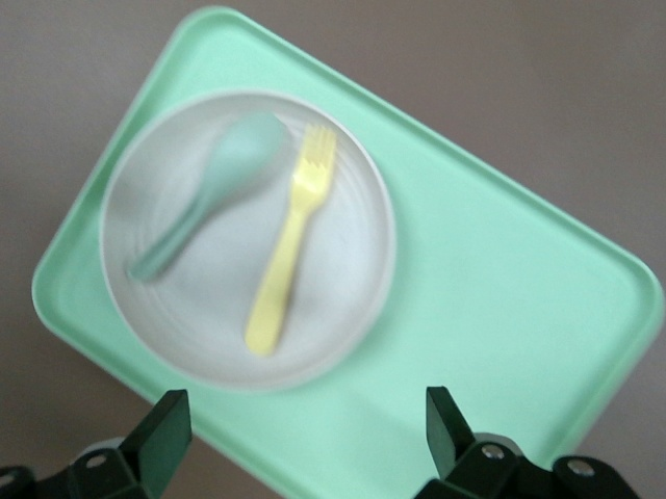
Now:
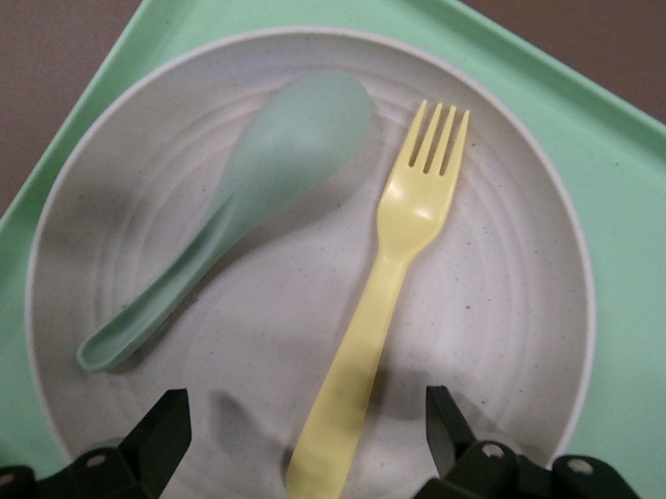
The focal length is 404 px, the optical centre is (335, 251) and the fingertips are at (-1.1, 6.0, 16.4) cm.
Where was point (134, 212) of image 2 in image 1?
[154, 192]
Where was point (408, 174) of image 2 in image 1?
[305, 167]
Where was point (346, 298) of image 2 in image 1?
[273, 236]
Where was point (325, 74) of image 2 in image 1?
[258, 113]
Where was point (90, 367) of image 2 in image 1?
[134, 278]
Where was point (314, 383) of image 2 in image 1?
[258, 284]
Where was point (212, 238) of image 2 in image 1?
[199, 206]
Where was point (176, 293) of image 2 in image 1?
[180, 237]
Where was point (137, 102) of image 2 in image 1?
[155, 131]
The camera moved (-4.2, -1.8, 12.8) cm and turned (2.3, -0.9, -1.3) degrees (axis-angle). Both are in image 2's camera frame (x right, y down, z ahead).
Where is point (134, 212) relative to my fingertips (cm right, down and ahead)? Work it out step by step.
In image 1: (154, 192)
Lens distortion: small
Corrected for the turn = (154, 192) rotated by (-2.3, 0.9, 1.3) degrees = (164, 205)
Disparity in x = 164 - 134 = 30 px
Pixels from centre = 164 - 335 = -171 px
Depth = (focal length × move right - pixels from centre × move ahead) / disparity = (404 × (-4.2) - (-171) × 12.8) / 30 = (-1696.8 - (-2188.8)) / 30 = 492 / 30 = 16.4 cm
Right of the camera = (x - centre x) × depth / focal length = (134 - 335) × 16.4 / 404 = -8.2 cm
Down from the camera = (y - centre y) × depth / focal length = (212 - 251) × 16.4 / 404 = -1.6 cm
Offset = (right, down, depth) - fingertips = (-8.2, -1.6, 16.4) - (-1.1, 6.0, 16.4) = (-7.1, -7.6, 0.0) cm
Is that point where the fingertips would close? no
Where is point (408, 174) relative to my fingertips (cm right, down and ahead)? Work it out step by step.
In image 1: (305, 167)
Lens distortion: small
Corrected for the turn = (305, 167) rotated by (-2.3, 0.9, 1.3) degrees = (313, 183)
Disparity in x = 313 - 408 = -95 px
Pixels from centre = 313 - 335 = -22 px
Depth = (focal length × move right - pixels from centre × move ahead) / disparity = (404 × (-4.2) - (-22) × 12.8) / (-95) = (-1696.8 - (-281.6)) / (-95) = -1415.2 / (-95) = 14.9 cm
Right of the camera = (x - centre x) × depth / focal length = (408 - 335) × 14.9 / 404 = 2.7 cm
Down from the camera = (y - centre y) × depth / focal length = (174 - 251) × 14.9 / 404 = -2.8 cm
Offset = (right, down, depth) - fingertips = (2.7, -2.8, 14.9) - (-1.1, 6.0, 16.4) = (3.8, -8.8, -1.5) cm
Is that point where the fingertips would close? no
